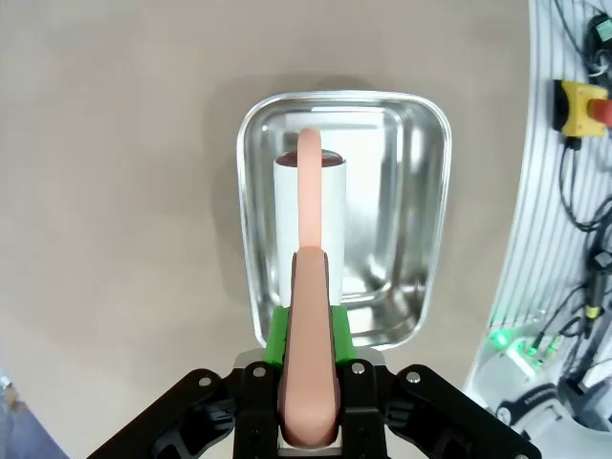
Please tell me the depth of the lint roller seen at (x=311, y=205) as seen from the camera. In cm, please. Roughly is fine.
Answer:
16 centimeters
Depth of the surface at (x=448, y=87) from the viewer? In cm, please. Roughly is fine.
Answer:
23 centimeters
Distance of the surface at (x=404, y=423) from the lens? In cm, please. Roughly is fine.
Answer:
10 centimeters
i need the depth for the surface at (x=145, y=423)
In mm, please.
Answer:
77 millimeters
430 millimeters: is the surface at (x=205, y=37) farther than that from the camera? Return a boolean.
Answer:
false
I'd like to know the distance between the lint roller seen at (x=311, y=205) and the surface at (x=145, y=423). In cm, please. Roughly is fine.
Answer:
12 centimeters
